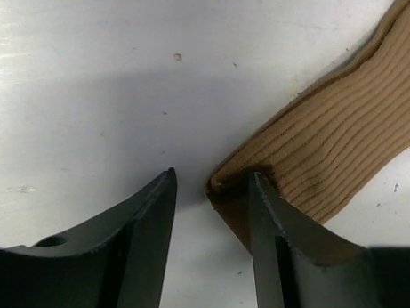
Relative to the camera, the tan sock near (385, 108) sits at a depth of 6.9 in.
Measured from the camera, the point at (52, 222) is 5.6 in away.
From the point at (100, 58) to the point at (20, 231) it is 2.9 in.
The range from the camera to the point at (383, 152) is 7.5 in.
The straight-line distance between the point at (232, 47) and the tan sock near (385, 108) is 3.7 in.
